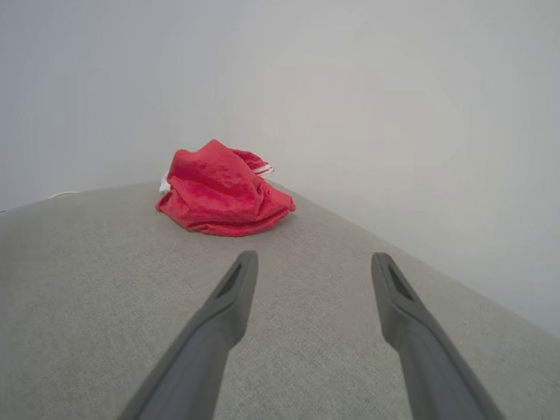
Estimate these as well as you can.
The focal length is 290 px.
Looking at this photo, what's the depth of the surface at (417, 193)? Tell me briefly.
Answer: Looks like 56.4 cm.
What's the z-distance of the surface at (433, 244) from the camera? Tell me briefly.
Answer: That's 56.3 cm.
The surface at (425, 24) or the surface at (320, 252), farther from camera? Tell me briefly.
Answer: The surface at (425, 24) is the more distant one.
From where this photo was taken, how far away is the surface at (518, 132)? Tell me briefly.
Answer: 42.5 cm.
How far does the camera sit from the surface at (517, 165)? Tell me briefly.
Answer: That's 43.8 cm.
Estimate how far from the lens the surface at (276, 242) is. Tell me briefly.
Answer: It's roughly 39.7 cm from the lens.
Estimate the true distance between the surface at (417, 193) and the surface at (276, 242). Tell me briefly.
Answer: About 34.1 cm apart.
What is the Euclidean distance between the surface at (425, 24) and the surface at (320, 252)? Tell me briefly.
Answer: About 45.2 cm.
